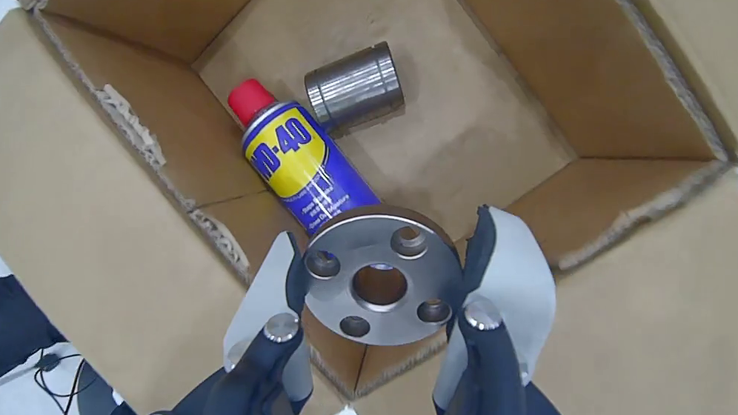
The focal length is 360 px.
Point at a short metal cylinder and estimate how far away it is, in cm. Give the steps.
Location: (355, 90)
Edges: (310, 111), (397, 74)
Apparent size = √((397 − 310)² + (111 − 74)²) = 95 px
Real size ≈ 7.3 cm
Depth = focal length × real size ÷ apparent size = 360 × 7.3 ÷ 95 = 27.7 cm
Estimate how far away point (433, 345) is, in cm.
20.1
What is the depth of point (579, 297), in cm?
17.4
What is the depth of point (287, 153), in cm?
27.2
